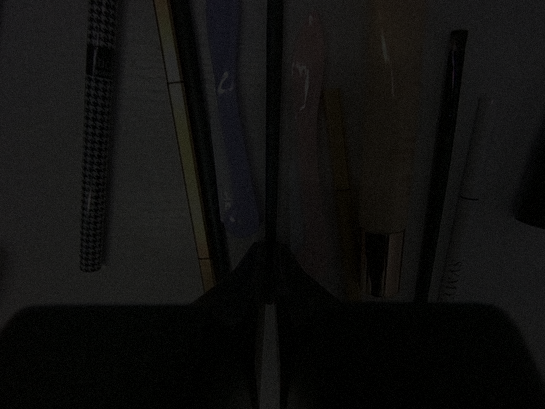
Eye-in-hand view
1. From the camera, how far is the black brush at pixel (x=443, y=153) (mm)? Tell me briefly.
It's about 131 mm away.
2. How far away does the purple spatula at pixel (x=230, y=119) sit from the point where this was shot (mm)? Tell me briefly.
Estimated at 132 mm.
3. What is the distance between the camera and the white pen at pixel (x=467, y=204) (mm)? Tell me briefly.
Close to 138 mm.
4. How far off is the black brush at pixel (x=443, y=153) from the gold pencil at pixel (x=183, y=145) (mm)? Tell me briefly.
It's about 103 mm.
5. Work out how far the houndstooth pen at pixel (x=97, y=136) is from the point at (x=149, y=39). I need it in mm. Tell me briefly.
~43 mm
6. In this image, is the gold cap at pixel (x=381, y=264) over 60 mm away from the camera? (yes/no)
Yes.
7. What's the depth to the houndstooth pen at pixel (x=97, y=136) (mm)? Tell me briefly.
133 mm, roughly.
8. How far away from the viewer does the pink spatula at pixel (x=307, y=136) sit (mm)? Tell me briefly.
Approximately 133 mm.
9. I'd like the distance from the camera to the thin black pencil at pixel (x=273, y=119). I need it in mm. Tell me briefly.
About 130 mm.
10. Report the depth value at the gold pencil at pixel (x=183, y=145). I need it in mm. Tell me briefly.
Depth: 134 mm.
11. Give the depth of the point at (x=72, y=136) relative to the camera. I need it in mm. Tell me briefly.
138 mm or so.
